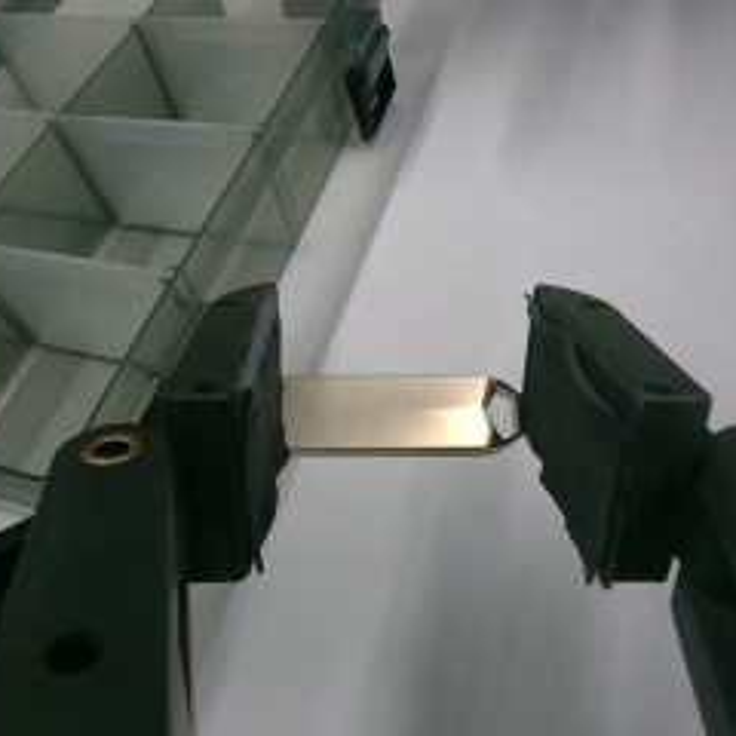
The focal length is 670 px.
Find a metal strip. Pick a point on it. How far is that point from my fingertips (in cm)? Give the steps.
Where the fingertips would meet: at (420, 380), depth ~ 11.2 cm
Metal strip: at (354, 415), depth ~ 9.6 cm
Ahead = object depth - fingertip depth = 9.6 - 11.2 = -1.6 cm
Right of the fingertips ~ -1.1 cm
Down from the fingertips ~ 0.5 cm
Distance = sqrt(ahead**2 + right**2 + down**2) = sqrt((-1.6)**2 + (-1.1)**2 + 0.5**2) = 2.0 cm
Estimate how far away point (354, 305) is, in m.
0.184
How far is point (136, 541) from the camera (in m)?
0.060
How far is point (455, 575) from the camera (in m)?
0.139
